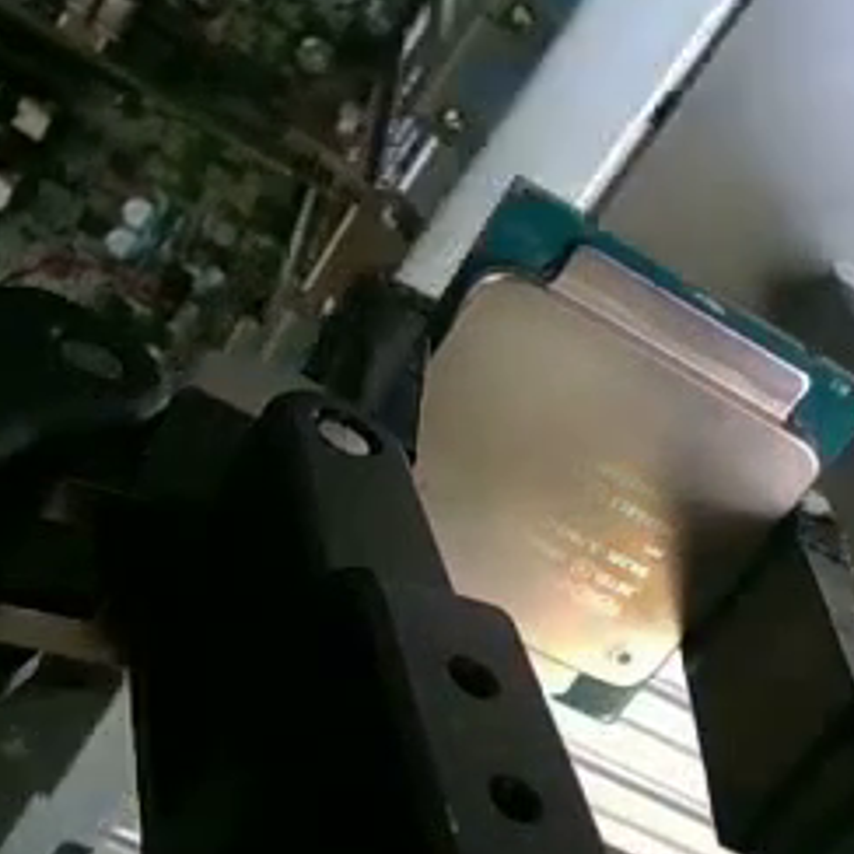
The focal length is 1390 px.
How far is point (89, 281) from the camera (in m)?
0.359
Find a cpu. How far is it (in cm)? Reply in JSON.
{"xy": [596, 460], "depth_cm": 14.3}
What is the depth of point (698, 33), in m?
0.185
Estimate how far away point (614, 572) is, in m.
0.148
